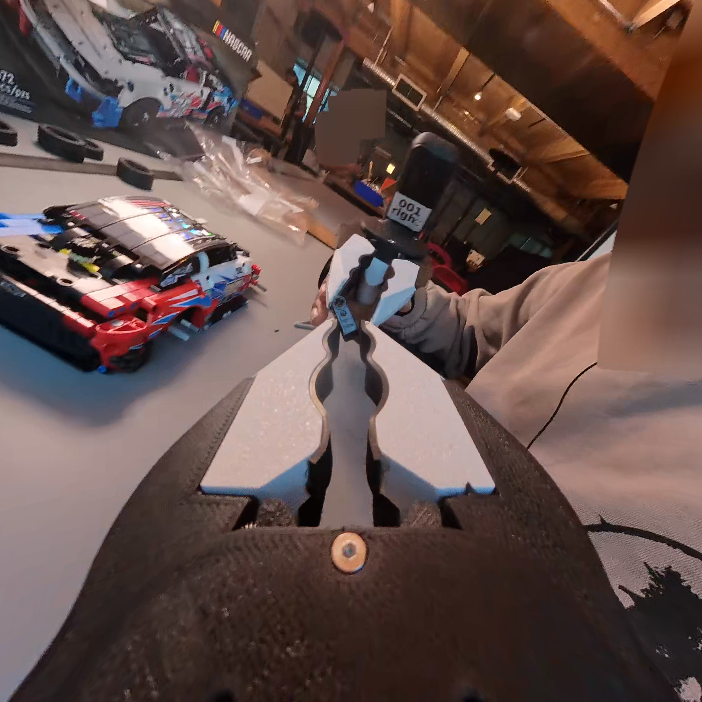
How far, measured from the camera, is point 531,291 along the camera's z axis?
418mm

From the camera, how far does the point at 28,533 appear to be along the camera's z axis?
0.12m

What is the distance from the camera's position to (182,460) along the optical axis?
69 millimetres

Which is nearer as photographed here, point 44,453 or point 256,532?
point 256,532

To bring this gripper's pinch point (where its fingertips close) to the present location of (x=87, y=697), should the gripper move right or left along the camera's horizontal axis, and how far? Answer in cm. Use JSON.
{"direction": "left", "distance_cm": 3.3}

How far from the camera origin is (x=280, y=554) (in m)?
0.05

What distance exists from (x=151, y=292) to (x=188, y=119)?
0.57m

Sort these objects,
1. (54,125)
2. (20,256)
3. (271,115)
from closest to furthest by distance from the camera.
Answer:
(20,256), (54,125), (271,115)

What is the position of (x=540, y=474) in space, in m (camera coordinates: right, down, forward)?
(0.043, 0.028, 0.067)

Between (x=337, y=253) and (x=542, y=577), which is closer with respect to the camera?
(x=542, y=577)

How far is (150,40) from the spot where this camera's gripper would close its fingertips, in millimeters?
623

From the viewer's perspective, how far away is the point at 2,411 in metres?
0.15

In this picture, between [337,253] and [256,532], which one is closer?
[256,532]

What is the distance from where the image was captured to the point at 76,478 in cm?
14.2

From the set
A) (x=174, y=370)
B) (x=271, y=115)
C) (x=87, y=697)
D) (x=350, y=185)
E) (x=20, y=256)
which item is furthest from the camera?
(x=271, y=115)

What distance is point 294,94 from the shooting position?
400.3cm

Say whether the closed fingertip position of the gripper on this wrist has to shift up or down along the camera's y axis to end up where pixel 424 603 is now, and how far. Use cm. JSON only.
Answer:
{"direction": "down", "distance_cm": 5.3}

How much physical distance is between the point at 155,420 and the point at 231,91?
28.11 inches

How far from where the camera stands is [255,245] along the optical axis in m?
0.50

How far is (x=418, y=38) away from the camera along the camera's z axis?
183.72 inches

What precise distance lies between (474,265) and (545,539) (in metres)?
5.34

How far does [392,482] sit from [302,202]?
0.78m

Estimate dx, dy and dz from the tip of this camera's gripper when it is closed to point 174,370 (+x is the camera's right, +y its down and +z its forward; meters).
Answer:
(-0.132, 0.029, 0.068)

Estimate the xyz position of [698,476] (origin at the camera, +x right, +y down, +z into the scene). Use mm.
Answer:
(208, 75, 176)

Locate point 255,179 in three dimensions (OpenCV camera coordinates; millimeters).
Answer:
(-194, -347, 597)

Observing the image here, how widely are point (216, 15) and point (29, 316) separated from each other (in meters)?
0.64
